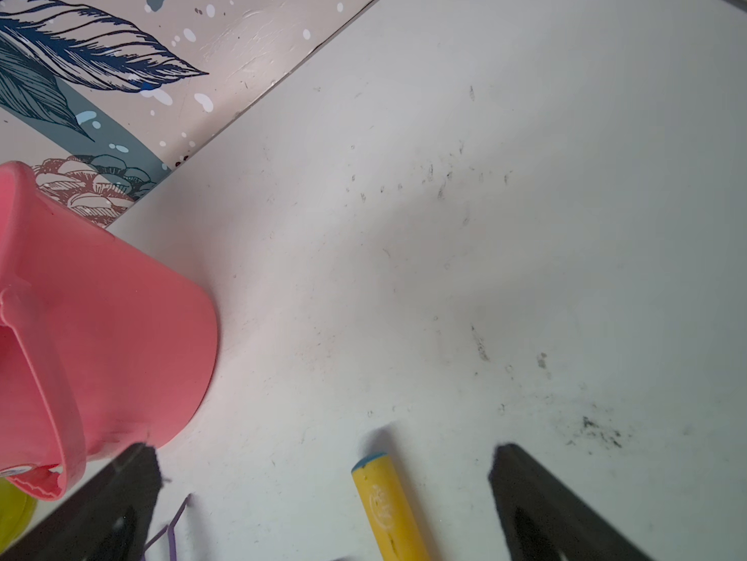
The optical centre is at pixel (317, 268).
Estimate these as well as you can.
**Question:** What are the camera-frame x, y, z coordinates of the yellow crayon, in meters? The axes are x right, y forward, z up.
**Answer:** [0.030, 0.199, -0.115]

